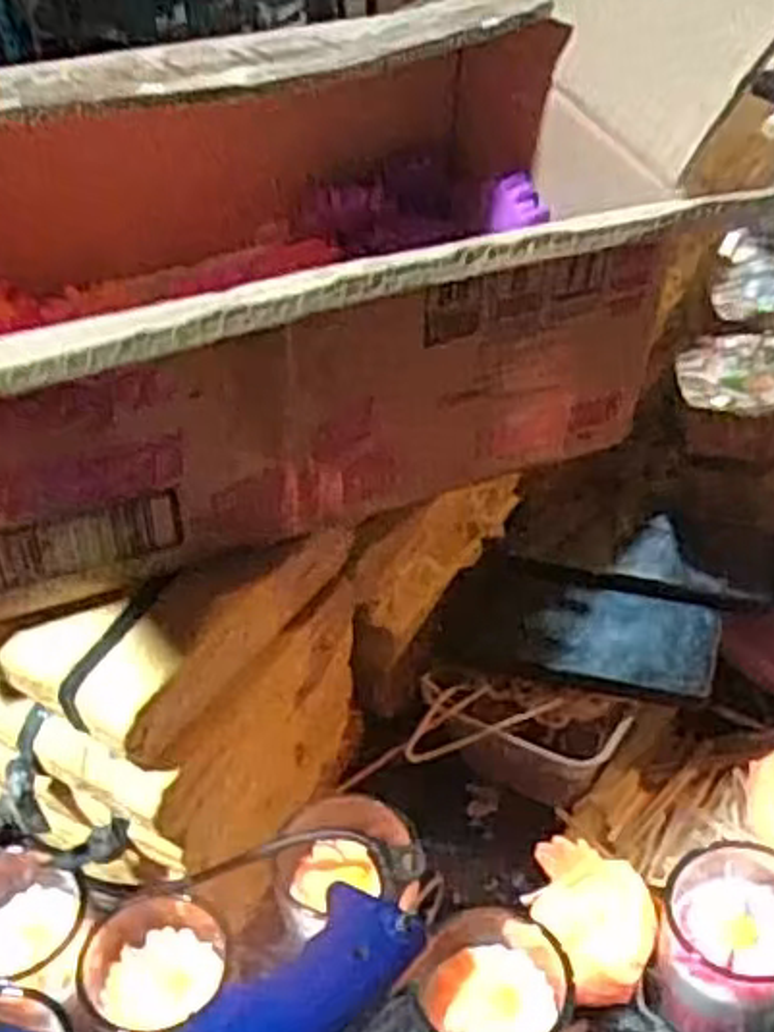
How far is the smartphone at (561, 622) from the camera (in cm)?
65.6
